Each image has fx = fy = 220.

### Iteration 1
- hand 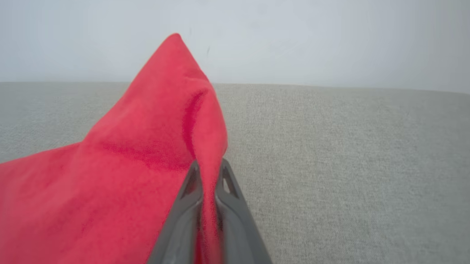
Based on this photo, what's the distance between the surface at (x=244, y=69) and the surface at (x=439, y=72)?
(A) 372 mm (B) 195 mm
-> A
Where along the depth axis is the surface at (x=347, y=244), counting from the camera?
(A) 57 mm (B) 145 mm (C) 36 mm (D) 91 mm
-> B

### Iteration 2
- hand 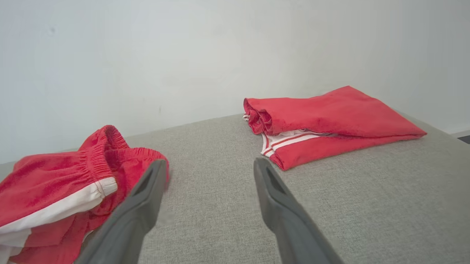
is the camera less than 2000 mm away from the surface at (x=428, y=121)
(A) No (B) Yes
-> B
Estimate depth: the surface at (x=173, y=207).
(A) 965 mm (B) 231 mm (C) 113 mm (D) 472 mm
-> B
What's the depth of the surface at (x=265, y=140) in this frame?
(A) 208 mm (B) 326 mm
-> B
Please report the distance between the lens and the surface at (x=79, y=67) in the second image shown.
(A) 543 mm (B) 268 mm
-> A
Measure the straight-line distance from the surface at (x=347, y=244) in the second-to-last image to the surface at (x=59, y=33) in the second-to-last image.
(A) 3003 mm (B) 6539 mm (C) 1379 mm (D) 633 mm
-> D
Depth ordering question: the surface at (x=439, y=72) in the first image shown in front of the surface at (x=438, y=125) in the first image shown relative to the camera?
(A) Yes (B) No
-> B
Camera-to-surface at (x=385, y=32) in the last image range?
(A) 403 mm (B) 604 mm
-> B
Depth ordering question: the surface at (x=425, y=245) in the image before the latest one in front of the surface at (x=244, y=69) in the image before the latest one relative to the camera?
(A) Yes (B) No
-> A
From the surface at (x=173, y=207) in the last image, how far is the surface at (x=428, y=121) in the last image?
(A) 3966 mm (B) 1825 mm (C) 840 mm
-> C
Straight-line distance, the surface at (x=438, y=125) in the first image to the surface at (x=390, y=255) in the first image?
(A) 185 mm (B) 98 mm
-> A
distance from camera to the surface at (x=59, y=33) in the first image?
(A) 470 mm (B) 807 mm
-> A
